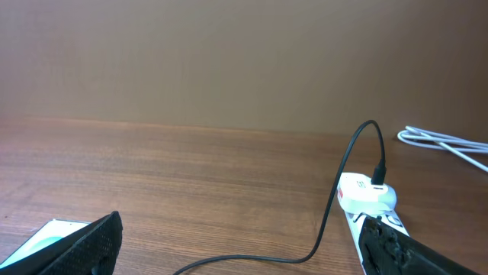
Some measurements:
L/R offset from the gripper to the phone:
left 24.4 cm
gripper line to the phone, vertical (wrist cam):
down 17.4 cm
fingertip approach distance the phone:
17.1 cm
